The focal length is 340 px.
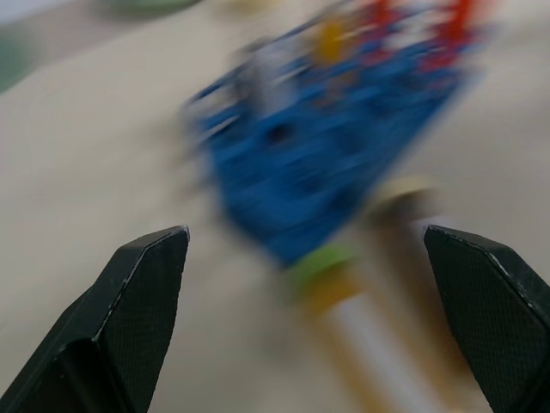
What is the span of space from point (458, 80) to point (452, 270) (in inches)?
10.15

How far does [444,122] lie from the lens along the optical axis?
10.71 inches

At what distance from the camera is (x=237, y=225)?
209 mm

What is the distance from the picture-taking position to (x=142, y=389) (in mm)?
67

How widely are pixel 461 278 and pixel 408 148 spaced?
0.639 ft

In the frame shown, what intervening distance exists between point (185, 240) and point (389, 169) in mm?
185

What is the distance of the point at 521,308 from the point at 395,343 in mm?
106

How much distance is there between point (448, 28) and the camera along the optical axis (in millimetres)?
241

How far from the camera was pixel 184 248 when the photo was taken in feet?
0.322

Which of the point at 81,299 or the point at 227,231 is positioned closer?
the point at 81,299

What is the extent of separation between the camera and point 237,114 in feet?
0.733

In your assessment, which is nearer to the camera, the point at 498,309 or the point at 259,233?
the point at 498,309

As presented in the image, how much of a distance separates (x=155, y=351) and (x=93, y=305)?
0.064 feet

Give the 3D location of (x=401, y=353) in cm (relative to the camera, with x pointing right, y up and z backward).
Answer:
(5.6, -6.7, -15.5)

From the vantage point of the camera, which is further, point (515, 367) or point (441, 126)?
point (441, 126)

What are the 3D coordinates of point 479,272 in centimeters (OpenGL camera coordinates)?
(4.4, -1.4, -7.5)

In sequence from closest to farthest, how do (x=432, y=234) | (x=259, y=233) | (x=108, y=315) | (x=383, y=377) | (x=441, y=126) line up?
(x=108, y=315) → (x=432, y=234) → (x=383, y=377) → (x=259, y=233) → (x=441, y=126)

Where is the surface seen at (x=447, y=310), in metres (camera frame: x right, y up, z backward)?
(0.045, -0.028, -0.090)

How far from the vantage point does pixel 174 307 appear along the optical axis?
3.43 inches

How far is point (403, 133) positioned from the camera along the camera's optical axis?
243mm

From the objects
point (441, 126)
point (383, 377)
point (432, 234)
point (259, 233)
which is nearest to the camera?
point (432, 234)

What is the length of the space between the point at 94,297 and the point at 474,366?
82 millimetres

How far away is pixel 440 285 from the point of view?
0.312 ft
